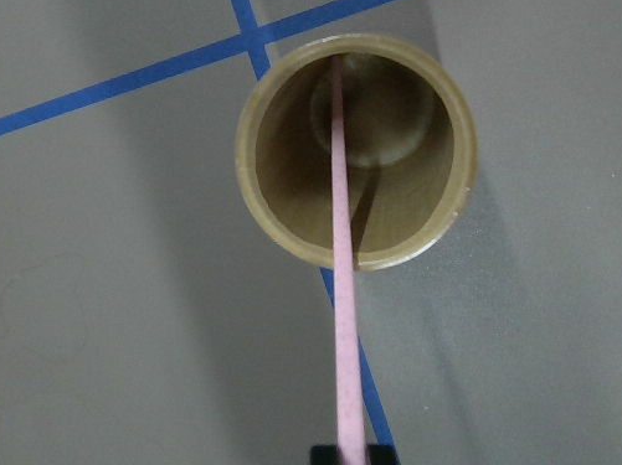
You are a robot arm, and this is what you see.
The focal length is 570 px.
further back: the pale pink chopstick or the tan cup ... tan cup
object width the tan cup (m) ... 0.081
